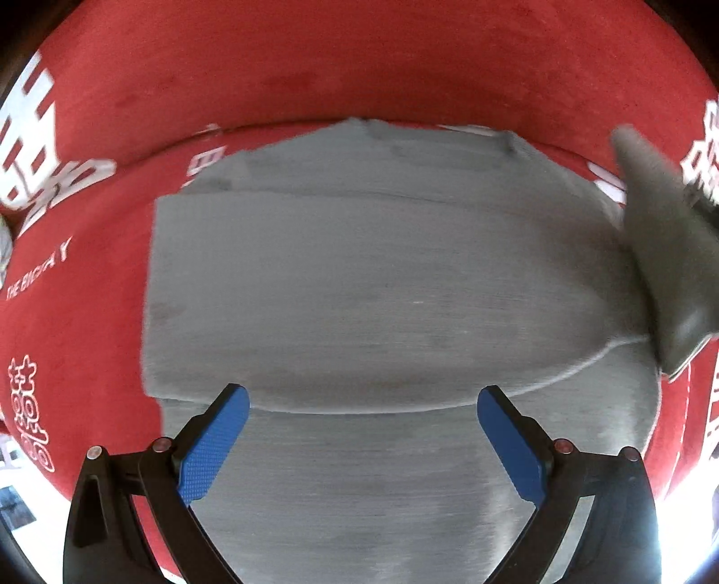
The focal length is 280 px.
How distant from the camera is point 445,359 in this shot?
165 millimetres

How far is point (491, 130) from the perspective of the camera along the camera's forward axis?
0.224 metres

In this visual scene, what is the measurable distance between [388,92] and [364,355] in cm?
21.6

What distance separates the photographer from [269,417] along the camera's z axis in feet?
0.528

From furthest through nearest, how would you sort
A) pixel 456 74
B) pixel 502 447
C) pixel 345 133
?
pixel 345 133, pixel 456 74, pixel 502 447

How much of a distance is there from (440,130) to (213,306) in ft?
0.839

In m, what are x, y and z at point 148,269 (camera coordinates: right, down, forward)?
(-0.153, -0.026, 0.157)

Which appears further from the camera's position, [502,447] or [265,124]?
[265,124]

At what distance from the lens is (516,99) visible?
0.164 m

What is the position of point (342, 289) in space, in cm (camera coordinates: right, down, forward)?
(-1.2, -1.0, 17.7)

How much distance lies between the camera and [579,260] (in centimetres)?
18.6

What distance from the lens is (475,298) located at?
0.176 m

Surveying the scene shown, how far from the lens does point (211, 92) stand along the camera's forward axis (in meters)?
0.165

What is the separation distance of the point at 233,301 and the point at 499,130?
0.970 ft

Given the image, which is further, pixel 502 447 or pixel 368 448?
pixel 368 448

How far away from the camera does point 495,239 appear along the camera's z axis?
190 mm

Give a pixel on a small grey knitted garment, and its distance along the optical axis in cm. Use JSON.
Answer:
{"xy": [382, 288], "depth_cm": 17.7}

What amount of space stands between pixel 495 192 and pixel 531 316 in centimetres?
11.2
